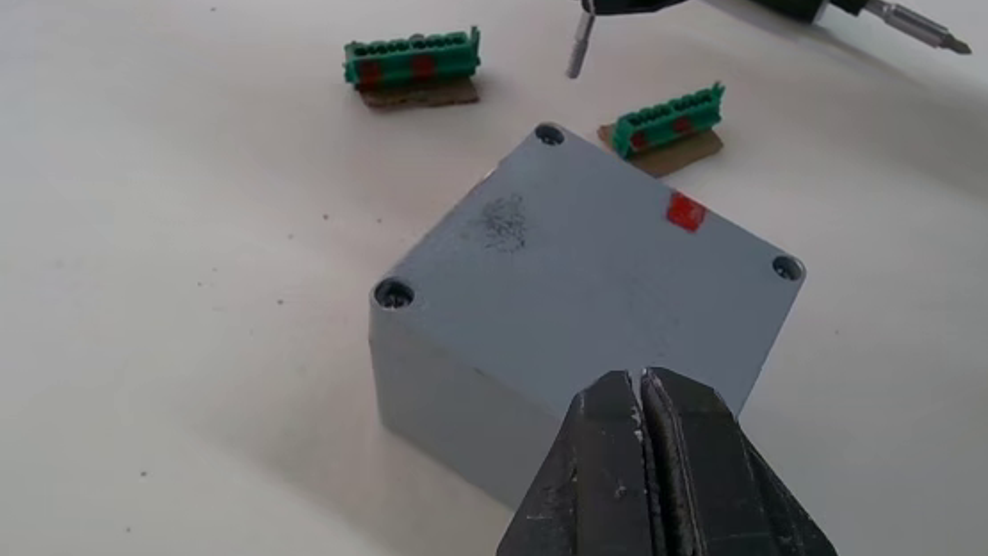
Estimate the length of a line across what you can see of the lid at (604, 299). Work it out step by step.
Real span: about 7.5 cm
Edges: (450, 211), (753, 384)
Span in pixels = sqrt((753 - 450)^2 + (384 - 211)^2) = 349 px
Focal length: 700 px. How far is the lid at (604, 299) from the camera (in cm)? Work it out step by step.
Distance from the camera = focal length * real span / span in pixels = 700 * 7.5 / 349 = 15.0 cm
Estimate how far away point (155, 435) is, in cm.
16.8
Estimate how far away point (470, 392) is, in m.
0.142
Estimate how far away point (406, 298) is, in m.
0.144
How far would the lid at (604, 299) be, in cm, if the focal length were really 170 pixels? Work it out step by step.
Distance from the camera = focal length * real span / span in pixels = 170 * 7.5 / 349 = 3.7 cm
